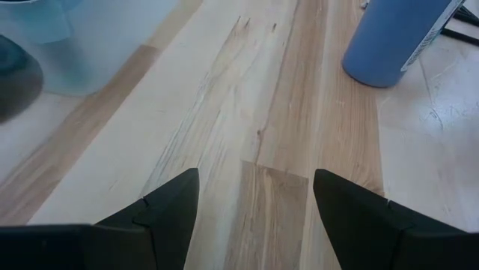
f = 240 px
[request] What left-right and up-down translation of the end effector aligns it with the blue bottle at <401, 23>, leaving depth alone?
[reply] right 90 mm, then up 71 mm
